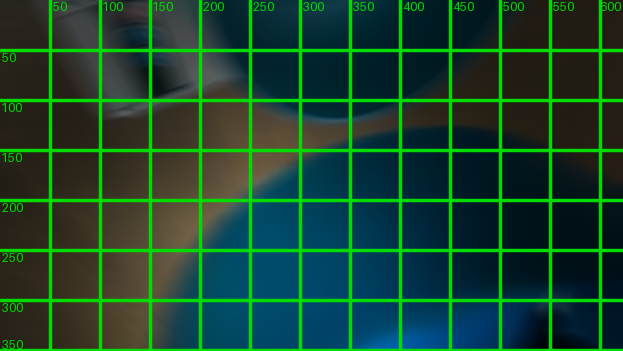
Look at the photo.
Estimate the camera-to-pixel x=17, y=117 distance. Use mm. about 325 millimeters
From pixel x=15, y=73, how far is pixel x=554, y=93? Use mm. about 447 millimeters
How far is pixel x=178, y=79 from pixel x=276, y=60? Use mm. about 71 millimeters
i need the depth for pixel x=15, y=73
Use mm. about 308 millimeters
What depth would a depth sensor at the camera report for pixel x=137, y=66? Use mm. about 322 millimeters
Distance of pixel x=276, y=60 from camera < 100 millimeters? nope
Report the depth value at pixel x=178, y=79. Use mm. about 337 millimeters
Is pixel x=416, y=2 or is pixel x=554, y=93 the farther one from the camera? pixel x=554, y=93
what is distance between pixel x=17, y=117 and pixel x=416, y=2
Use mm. about 235 millimeters
